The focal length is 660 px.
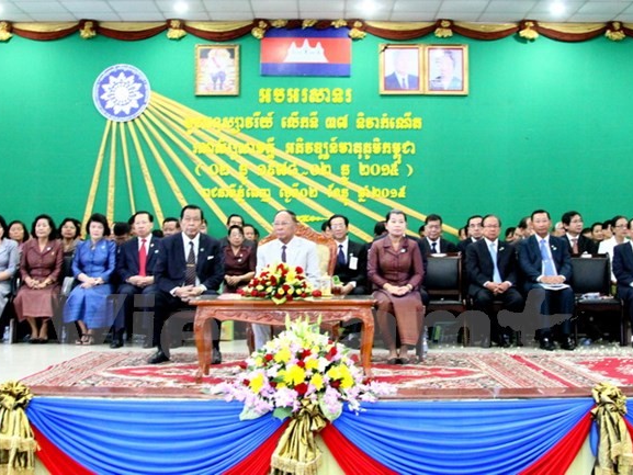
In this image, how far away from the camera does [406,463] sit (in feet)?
9.15

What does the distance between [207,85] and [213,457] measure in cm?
592

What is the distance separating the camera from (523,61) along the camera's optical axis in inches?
315

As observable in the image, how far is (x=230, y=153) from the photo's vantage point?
795 centimetres

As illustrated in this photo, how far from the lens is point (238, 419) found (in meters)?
2.80

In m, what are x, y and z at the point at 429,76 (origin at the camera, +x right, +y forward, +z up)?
(1.35, 7.95, 1.93)

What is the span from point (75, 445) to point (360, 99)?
5.92 meters

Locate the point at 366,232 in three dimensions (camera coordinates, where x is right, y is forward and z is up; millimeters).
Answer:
(605, 7955, 66)

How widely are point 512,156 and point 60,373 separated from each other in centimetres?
570

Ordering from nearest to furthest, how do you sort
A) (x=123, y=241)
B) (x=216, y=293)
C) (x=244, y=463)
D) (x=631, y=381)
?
(x=244, y=463) < (x=631, y=381) < (x=216, y=293) < (x=123, y=241)

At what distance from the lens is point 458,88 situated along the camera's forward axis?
26.1 feet

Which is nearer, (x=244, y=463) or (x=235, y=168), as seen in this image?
(x=244, y=463)

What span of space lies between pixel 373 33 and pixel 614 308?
4.14m

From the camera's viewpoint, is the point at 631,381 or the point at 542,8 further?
the point at 542,8

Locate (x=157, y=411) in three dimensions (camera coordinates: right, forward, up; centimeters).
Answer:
(-69, 287, -75)

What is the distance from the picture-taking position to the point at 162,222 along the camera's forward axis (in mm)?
7847

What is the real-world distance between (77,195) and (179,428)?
575 cm

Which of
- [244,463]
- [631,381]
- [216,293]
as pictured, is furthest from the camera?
[216,293]

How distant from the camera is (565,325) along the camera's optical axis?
596 cm

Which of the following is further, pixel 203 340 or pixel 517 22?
pixel 517 22

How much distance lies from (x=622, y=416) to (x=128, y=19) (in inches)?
276

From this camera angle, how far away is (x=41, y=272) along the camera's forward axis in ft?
21.4

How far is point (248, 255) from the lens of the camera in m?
6.39
